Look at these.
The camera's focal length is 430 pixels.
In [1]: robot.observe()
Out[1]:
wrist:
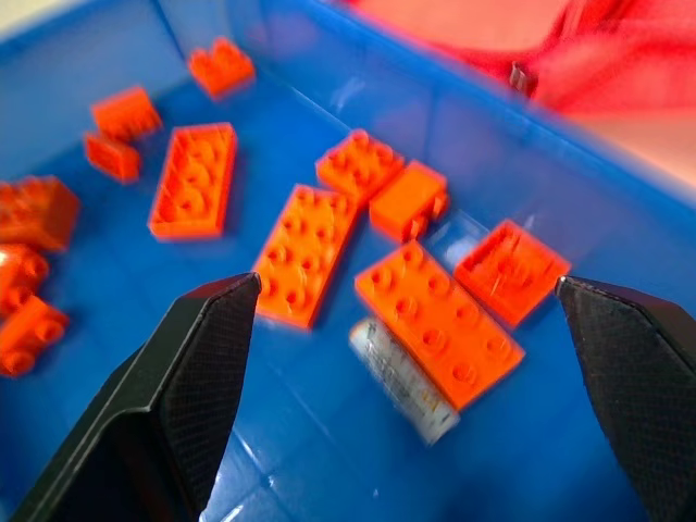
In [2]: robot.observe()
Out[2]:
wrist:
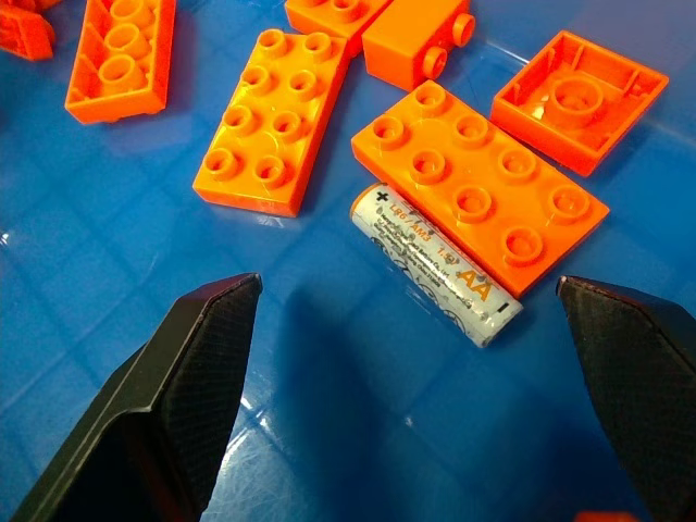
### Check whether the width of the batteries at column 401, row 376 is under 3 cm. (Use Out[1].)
yes

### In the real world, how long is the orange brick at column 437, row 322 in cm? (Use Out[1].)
Approximately 6.1 cm.

